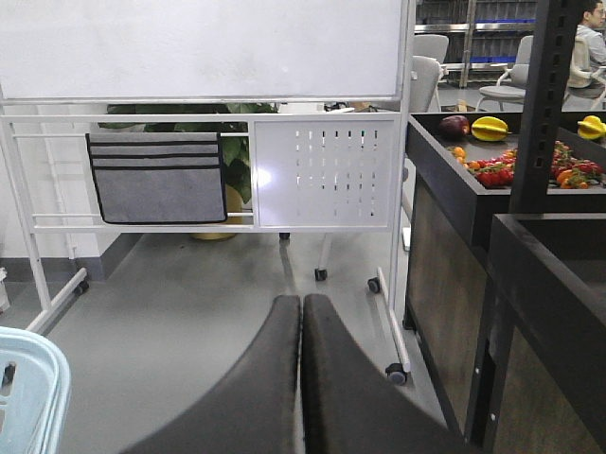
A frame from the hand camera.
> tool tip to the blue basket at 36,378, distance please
34.8 cm.
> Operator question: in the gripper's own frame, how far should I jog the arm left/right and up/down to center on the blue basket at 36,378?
Left: 20.9 cm / down: 18.8 cm.
